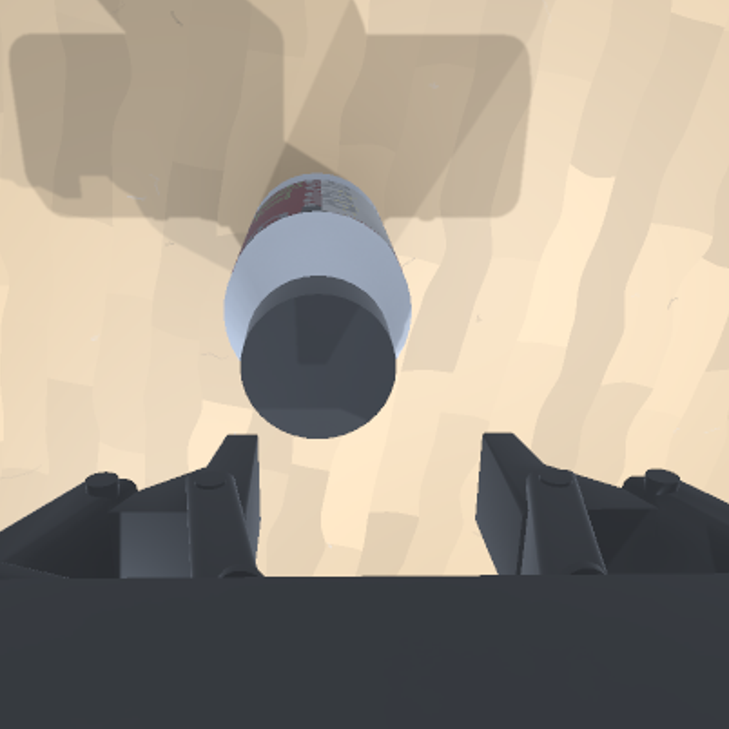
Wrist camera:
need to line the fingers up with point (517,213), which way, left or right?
right
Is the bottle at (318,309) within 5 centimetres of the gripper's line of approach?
Yes
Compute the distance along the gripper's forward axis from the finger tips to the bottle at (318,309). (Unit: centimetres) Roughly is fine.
2
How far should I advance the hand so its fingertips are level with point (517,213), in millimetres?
129
